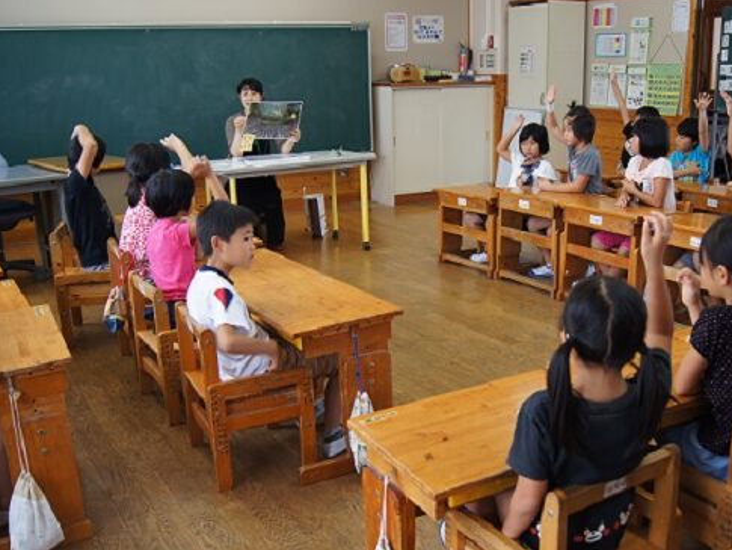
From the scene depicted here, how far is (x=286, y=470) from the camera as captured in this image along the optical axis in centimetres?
305

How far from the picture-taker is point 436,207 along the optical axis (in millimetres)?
8146

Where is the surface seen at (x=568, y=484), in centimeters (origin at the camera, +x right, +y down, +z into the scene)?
(41, 42, 166)

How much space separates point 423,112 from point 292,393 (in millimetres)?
5866

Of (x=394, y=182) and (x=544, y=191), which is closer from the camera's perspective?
(x=544, y=191)

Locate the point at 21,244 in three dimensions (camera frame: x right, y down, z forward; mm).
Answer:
(-2861, -257, 7026)

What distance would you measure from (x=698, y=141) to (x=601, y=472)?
16.0ft

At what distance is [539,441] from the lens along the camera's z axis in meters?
1.60

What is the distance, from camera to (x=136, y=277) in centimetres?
346

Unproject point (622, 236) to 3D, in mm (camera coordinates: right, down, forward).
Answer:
(1461, -219, 4708)

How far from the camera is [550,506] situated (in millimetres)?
1528

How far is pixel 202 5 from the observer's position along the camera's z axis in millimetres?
7584

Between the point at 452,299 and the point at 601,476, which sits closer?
the point at 601,476

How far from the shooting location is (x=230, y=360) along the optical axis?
2855 mm

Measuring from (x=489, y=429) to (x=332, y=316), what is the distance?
103 centimetres

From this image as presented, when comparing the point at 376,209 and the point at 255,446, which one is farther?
the point at 376,209

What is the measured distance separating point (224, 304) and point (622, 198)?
9.30 feet

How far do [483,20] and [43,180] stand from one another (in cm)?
506

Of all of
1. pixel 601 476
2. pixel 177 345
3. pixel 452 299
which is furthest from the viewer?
pixel 452 299

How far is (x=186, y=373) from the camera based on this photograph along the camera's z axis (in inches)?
121

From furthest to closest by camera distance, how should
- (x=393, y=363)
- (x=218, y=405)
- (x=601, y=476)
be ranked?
(x=393, y=363), (x=218, y=405), (x=601, y=476)

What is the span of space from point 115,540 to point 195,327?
2.34 ft

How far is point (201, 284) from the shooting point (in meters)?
2.77
